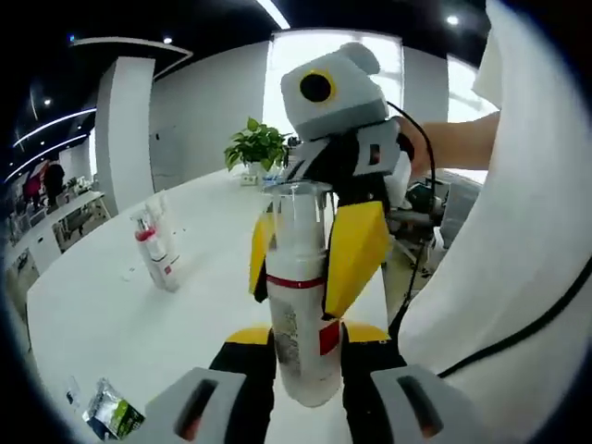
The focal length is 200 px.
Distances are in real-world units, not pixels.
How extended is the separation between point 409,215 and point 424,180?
1.739 feet

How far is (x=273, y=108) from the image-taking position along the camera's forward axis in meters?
2.09

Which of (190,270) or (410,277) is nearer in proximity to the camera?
(190,270)

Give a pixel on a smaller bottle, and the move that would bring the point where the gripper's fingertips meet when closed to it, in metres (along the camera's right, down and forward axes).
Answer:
(159, 252), offset (-0.264, -0.017, 0.159)

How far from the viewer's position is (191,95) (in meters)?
2.04

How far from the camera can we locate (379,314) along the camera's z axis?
1.028 ft

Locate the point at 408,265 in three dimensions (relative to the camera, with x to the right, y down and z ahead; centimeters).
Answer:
(105.0, 31.8, 178.4)

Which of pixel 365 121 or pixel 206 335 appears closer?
pixel 365 121

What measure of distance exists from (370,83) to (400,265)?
1975 mm

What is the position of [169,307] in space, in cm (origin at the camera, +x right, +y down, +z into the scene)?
(-25.6, 13.7, 28.4)

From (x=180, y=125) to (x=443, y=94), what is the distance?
3.77 meters

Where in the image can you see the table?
(110, 324)

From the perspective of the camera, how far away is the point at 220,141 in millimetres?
2341

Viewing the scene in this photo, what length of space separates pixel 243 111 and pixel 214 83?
0.75 m

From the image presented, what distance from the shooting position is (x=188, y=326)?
10.27 inches

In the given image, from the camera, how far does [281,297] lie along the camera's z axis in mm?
79

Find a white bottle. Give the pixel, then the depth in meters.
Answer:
[301,304], 0.077 meters

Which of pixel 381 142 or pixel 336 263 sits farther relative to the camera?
pixel 381 142

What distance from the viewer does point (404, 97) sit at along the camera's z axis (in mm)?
1679

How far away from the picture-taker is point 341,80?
9.9cm
